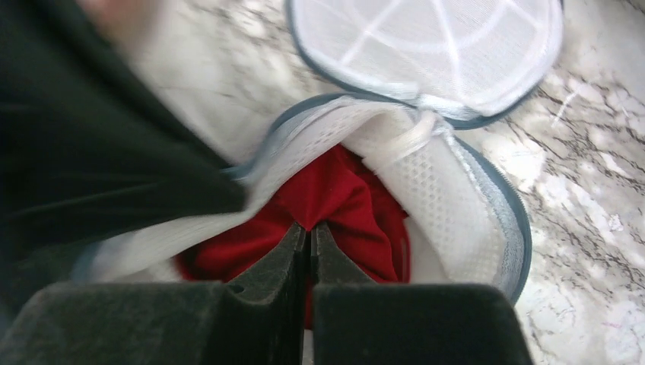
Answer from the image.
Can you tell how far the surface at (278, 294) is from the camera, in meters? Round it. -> 0.07 m
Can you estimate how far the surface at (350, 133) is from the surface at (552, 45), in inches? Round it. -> 6 in
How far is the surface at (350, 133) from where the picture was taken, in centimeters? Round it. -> 14 cm
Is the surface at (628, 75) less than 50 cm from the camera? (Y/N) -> Y
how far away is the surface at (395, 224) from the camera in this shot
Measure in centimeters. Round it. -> 15 cm
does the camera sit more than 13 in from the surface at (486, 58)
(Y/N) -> N
